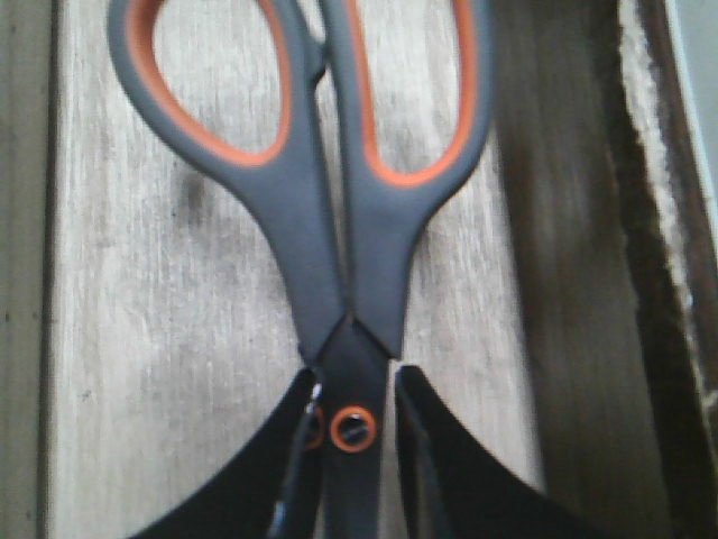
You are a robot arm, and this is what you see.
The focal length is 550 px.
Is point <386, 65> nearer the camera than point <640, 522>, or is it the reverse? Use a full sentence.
Point <386, 65> and point <640, 522> differ in depth, and the closer of them is point <640, 522>.
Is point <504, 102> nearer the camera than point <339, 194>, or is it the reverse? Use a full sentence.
Point <504, 102> and point <339, 194> differ in depth, and the closer of them is point <339, 194>.
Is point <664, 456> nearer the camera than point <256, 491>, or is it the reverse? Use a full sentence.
Point <664, 456> and point <256, 491> differ in depth, and the closer of them is point <256, 491>.
